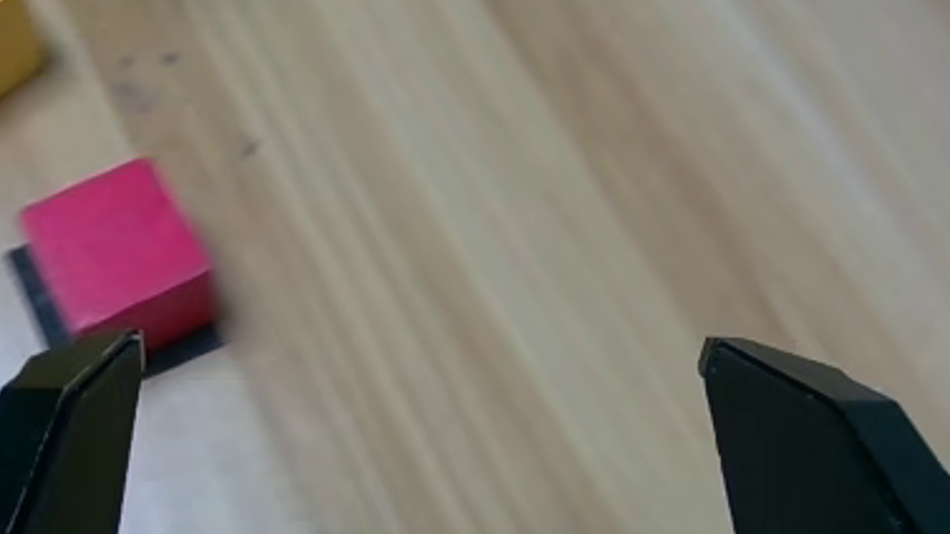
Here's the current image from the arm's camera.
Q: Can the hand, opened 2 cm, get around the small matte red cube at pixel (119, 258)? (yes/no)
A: No
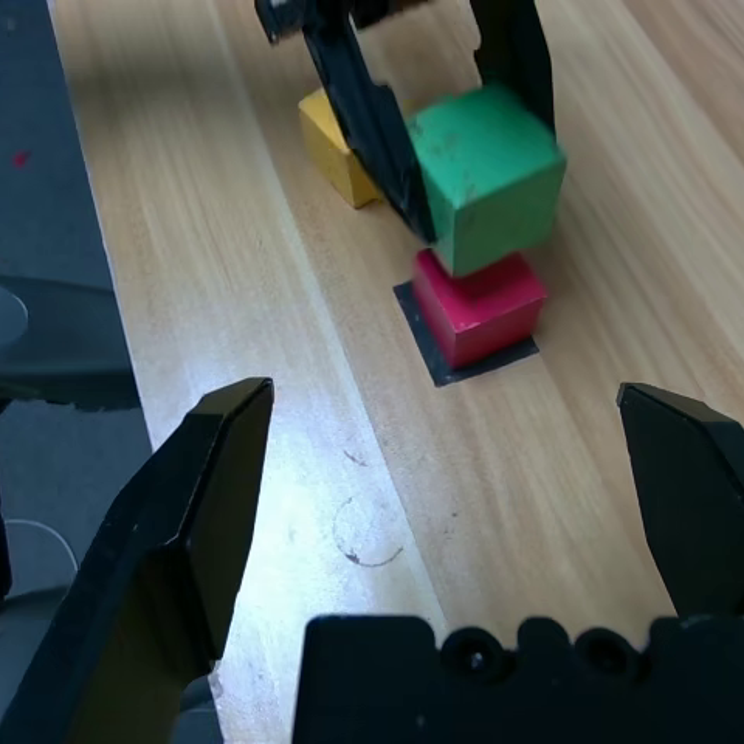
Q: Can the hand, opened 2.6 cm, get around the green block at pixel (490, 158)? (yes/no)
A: No
